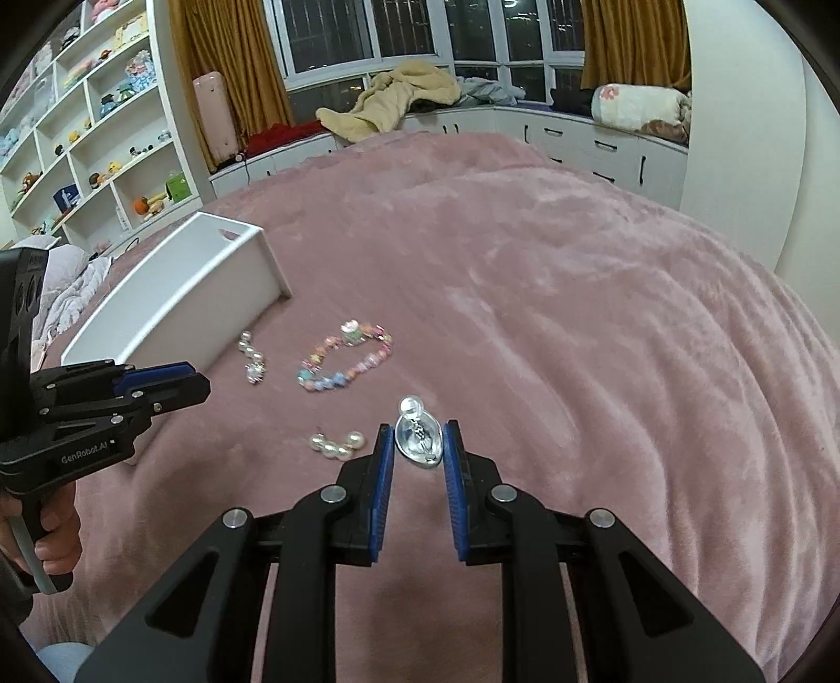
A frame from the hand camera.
> What would you say the width of the silver oval pendant earring at (419, 443) is in meters?
0.017 m, roughly.
> I'm trying to tell which is farther from the camera, the pearl earring at (334, 449) or the pink blanket at (578, 316).
My answer is the pink blanket.
> what is distance of the silver oval pendant earring at (419, 443) to the camera
Give it in meters.
About 0.115 m from the camera.
